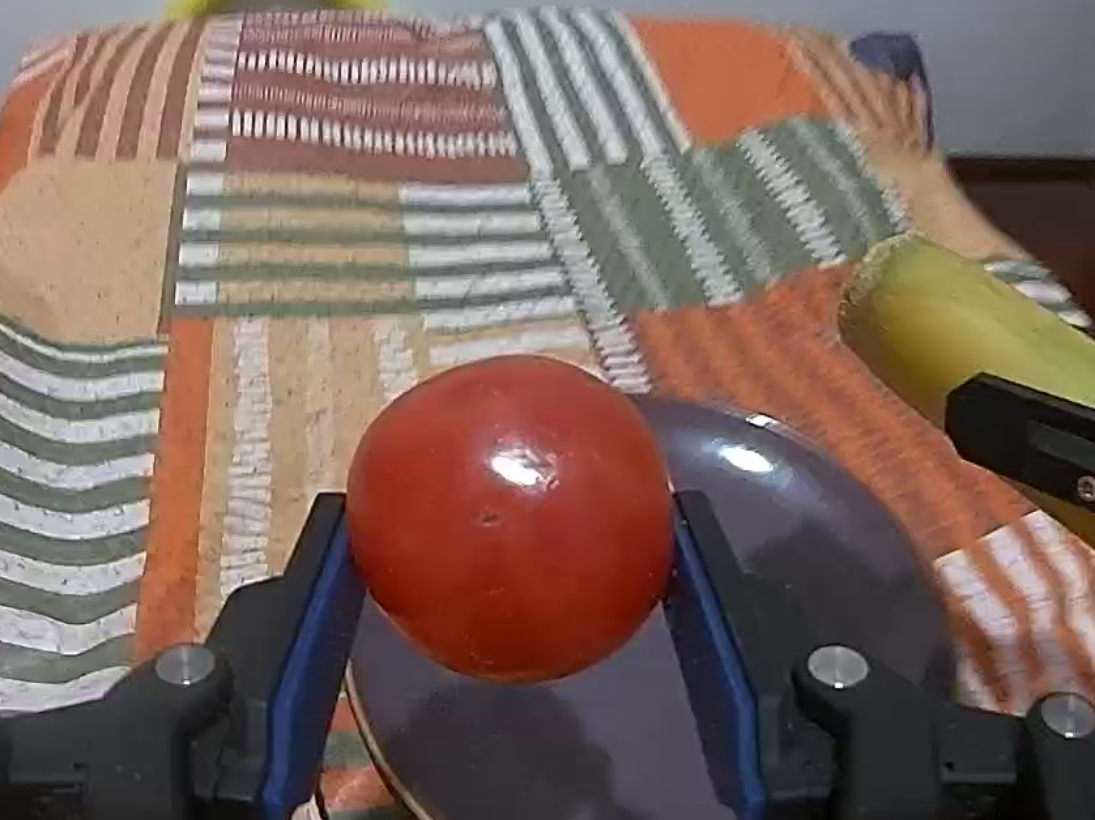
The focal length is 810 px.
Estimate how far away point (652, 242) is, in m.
0.44
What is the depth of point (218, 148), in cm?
41.9
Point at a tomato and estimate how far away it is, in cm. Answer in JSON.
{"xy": [510, 502], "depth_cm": 9.7}
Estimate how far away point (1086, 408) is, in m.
0.12
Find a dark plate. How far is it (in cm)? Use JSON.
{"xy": [575, 790], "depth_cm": 19.2}
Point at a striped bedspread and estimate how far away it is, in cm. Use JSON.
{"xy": [212, 242], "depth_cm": 38.3}
